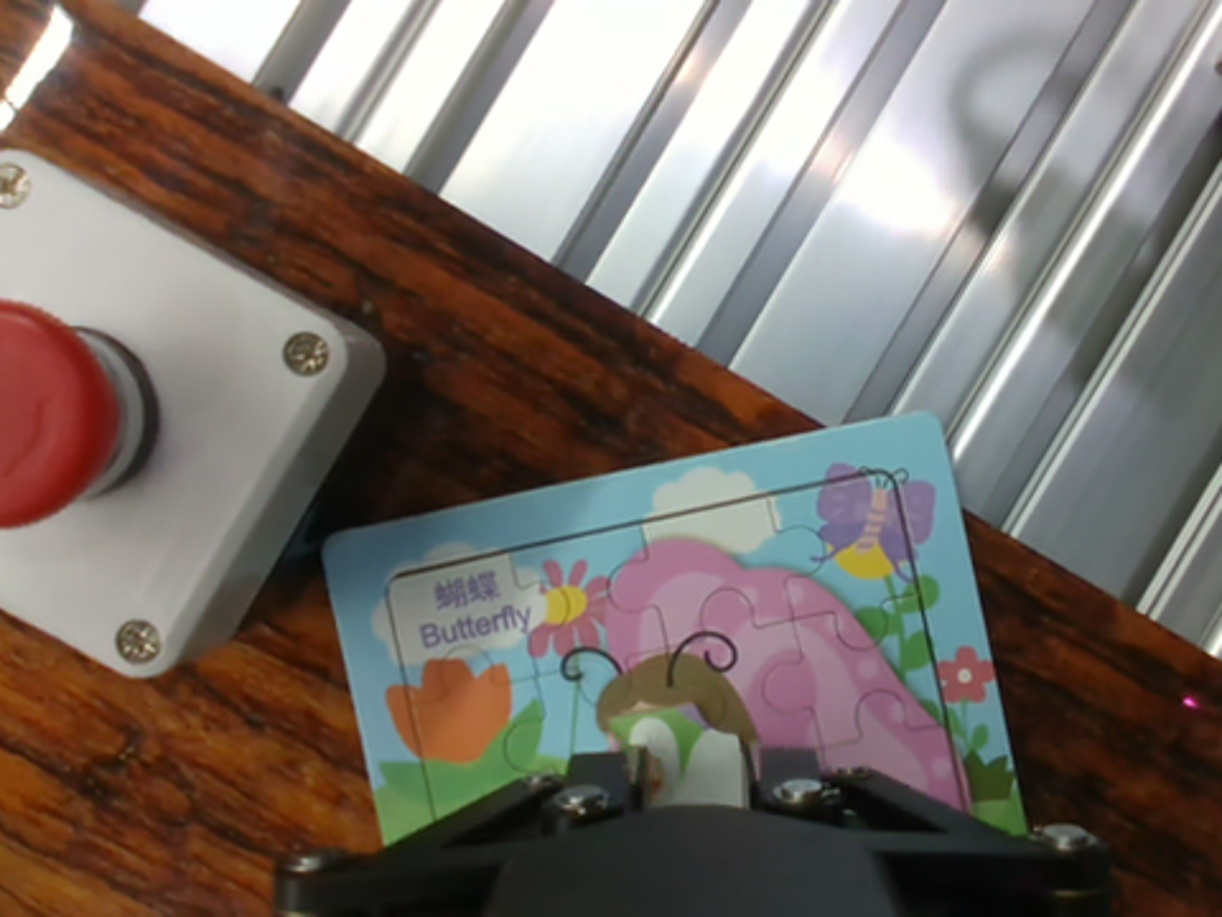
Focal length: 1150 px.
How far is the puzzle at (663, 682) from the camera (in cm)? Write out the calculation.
Physical size ≈ 14.7 cm
Edges: (366, 744), (979, 618)
Size in the image = sqrt((979 - 366)^2 + (744 - 618)^2) = 626 px
Depth = focal length * physical size / size in the image = 1150 * 14.7 / 626 = 27.0 cm
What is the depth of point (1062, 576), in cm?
28.0
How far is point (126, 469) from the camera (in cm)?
19.5
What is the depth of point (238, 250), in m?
0.27
